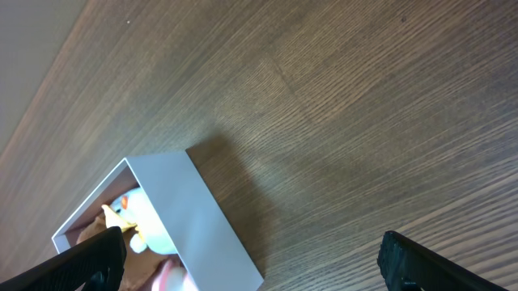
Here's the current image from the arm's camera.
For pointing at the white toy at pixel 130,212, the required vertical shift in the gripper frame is down.
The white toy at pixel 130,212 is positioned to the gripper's left.
